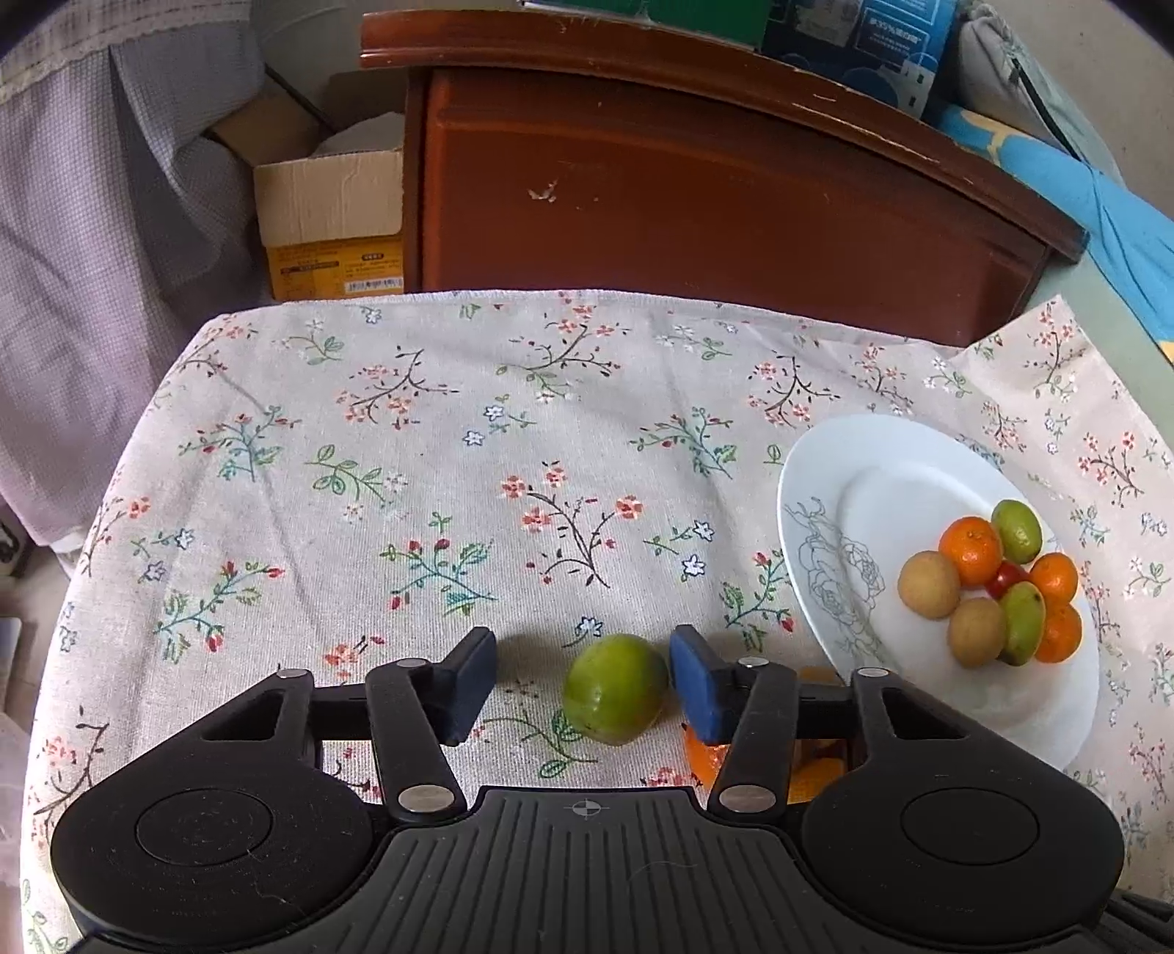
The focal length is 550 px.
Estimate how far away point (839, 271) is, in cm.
30.1
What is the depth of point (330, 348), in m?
0.25
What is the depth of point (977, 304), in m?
0.32
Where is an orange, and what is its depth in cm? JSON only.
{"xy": [972, 544], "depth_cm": 19.9}
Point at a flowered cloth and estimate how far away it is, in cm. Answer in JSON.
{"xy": [344, 485], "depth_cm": 20.3}
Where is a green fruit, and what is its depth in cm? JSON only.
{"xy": [613, 690], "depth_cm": 14.3}
